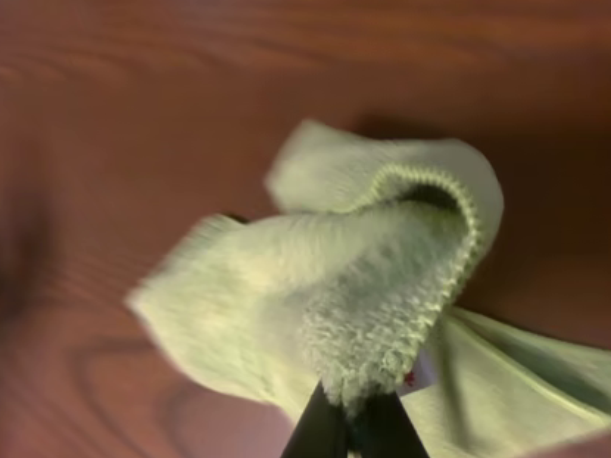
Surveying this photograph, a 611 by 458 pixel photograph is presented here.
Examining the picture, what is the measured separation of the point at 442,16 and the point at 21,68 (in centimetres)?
41.6

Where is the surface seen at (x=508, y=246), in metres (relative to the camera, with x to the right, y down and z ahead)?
(0.092, 0.008, 0.208)

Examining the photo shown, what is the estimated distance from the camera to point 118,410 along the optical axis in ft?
1.057

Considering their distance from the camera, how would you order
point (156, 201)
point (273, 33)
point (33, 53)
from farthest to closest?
point (33, 53) > point (156, 201) > point (273, 33)

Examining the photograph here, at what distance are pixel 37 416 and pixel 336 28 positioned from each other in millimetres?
346

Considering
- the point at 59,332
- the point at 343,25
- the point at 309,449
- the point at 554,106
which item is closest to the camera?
the point at 309,449

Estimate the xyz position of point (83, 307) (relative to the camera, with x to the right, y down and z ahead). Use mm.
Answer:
(-161, 57, 361)

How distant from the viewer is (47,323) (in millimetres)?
380

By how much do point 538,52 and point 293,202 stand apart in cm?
14.3

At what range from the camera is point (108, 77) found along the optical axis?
1.310ft

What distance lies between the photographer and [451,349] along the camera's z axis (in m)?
0.212

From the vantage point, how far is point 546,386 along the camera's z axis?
0.188m

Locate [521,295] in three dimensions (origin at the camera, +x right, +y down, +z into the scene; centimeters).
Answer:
(9.5, 2.9, 20.1)

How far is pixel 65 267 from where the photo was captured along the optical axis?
382 millimetres

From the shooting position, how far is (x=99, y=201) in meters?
0.375

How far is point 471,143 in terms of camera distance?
0.743 feet

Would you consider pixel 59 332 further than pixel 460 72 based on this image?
Yes

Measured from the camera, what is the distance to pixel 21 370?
38.7 cm

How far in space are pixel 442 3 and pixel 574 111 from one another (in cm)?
9.4

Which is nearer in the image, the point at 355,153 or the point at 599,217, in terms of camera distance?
the point at 599,217

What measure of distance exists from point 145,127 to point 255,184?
0.394 ft

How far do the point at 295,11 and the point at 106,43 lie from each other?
7.49 inches

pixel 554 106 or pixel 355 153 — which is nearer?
pixel 554 106
